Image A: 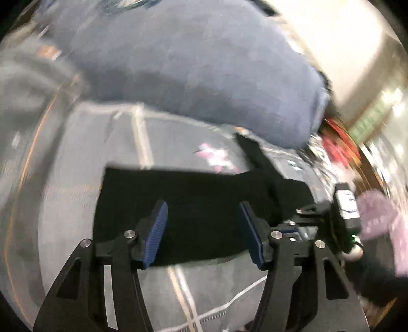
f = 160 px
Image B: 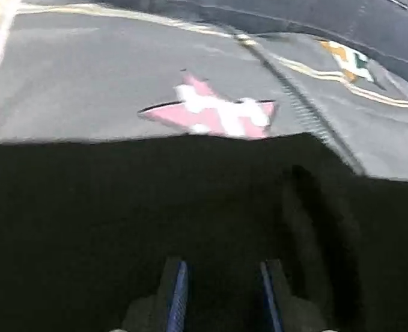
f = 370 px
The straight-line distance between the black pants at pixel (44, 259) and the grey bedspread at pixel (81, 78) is 135 mm.
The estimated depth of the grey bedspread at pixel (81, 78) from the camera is 223 mm.
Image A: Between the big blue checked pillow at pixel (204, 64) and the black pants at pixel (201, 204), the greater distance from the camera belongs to the big blue checked pillow.
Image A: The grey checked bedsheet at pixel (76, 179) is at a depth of 177 mm.
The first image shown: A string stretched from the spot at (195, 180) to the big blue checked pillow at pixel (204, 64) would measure 304 mm.
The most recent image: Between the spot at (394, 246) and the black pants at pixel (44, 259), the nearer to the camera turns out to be the black pants at pixel (44, 259).
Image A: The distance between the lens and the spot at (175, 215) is 206 mm.
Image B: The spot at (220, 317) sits 125 mm from the camera.
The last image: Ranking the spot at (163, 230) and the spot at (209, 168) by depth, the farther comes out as the spot at (209, 168).
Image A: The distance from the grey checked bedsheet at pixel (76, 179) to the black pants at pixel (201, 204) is 196 mm.
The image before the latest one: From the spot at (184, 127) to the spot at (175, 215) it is 242 mm.
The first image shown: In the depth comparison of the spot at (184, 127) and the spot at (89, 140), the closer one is the spot at (89, 140).
